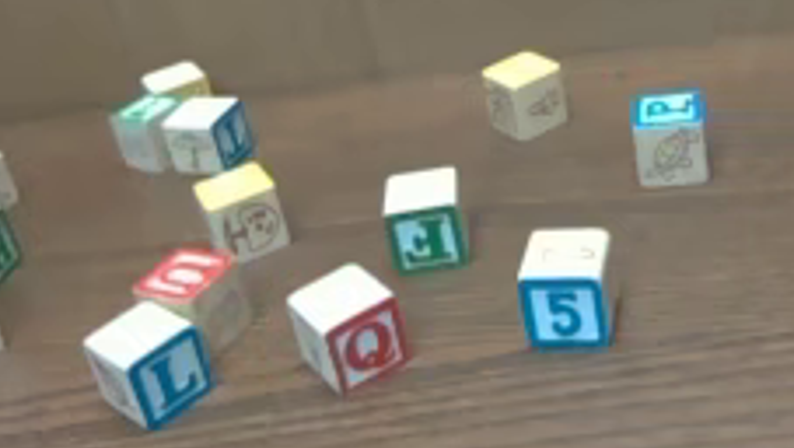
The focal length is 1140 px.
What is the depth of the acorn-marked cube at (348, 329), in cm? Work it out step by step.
Physical size ≈ 3.9 cm
Edges: (327, 278), (370, 378)
Size in the image = √((370 - 327)² + (378 - 278)²) = 109 px
Distance = focal length × physical size / size in the image = 1140 × 3.9 / 109 = 40.8 cm
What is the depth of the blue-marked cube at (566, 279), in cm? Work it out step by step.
Physical size ≈ 4.2 cm
Edges: (566, 229), (566, 348)
Size in the image = 348 - 229 = 119 px
Distance = focal length × physical size / size in the image = 1140 × 4.2 / 119 = 40.2 cm
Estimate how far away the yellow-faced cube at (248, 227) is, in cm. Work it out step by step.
Physical size ≈ 3.8 cm
Edges: (230, 174), (258, 257)
Size in the image = √((258 - 230)² + (257 - 174)²) = 88 px
Distance = focal length × physical size / size in the image = 1140 × 3.8 / 88 = 49.2 cm
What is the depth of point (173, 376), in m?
0.407
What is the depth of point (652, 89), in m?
0.578
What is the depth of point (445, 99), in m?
0.612
